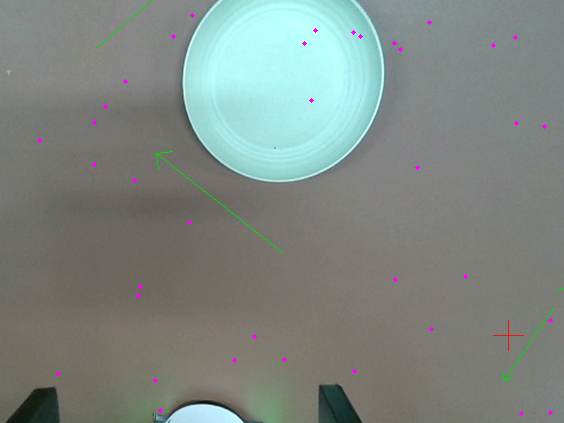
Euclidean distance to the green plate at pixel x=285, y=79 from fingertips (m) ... 0.431
